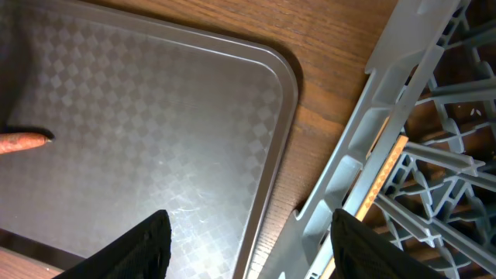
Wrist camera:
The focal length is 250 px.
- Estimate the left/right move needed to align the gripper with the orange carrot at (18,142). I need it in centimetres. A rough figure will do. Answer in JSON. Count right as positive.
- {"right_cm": -26}
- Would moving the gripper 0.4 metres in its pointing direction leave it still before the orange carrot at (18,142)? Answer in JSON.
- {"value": false}
